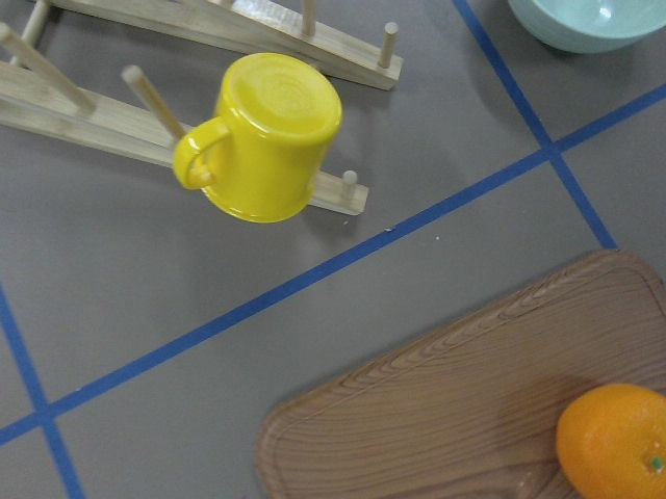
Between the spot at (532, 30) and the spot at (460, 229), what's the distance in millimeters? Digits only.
150
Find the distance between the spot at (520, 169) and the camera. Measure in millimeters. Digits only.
360
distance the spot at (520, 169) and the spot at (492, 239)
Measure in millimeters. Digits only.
58
